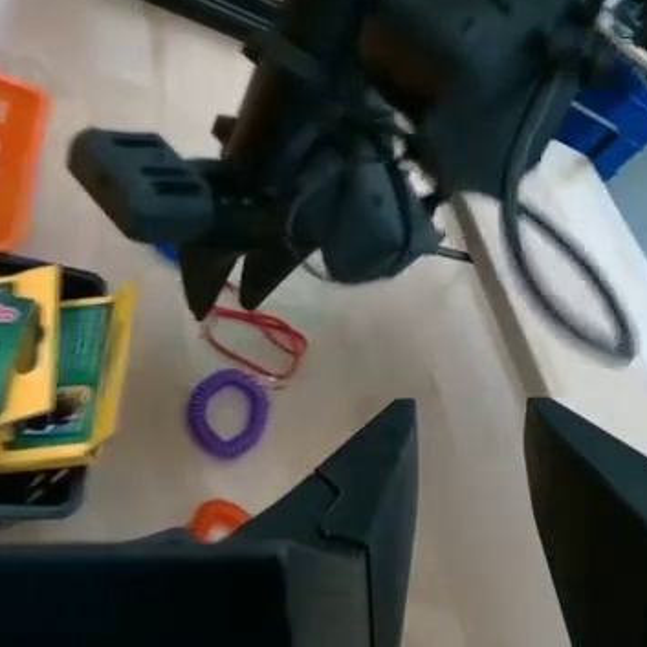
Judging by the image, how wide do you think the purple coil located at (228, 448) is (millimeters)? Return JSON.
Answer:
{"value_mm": 42}
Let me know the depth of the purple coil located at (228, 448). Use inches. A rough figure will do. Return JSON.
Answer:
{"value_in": 12}
